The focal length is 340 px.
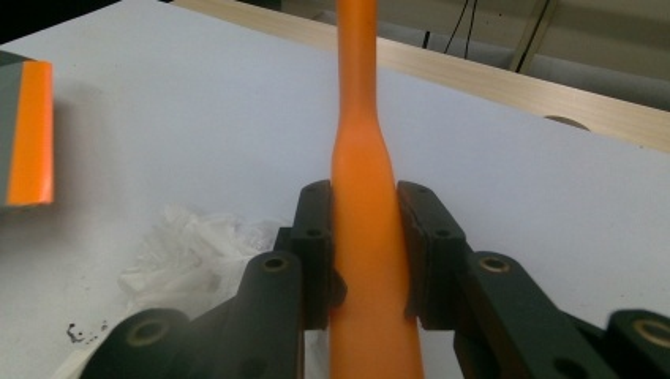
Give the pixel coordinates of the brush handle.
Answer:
(357, 95)

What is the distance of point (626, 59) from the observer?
1.118m

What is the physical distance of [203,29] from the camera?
1.286 feet

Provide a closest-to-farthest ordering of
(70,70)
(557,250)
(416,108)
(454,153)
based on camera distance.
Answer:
(557,250) < (454,153) < (416,108) < (70,70)

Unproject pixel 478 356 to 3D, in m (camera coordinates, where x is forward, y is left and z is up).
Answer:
(0.063, -0.027, -0.031)

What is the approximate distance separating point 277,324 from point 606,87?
1.576 metres

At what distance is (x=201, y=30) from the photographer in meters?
0.390

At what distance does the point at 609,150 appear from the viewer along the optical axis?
0.251m

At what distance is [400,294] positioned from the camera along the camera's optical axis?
8.3cm

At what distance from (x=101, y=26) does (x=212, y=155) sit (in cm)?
29.3

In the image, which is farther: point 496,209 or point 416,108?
point 416,108

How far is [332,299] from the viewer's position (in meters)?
0.082

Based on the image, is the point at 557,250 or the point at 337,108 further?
the point at 337,108

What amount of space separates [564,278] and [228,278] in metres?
0.180

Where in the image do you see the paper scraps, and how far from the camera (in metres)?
(190,243), 0.197 metres

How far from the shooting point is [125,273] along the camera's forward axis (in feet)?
0.605

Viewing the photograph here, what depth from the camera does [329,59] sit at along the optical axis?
0.343 metres

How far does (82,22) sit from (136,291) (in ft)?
1.300

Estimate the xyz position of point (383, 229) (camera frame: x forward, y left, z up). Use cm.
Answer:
(9.3, -1.3, -1.1)
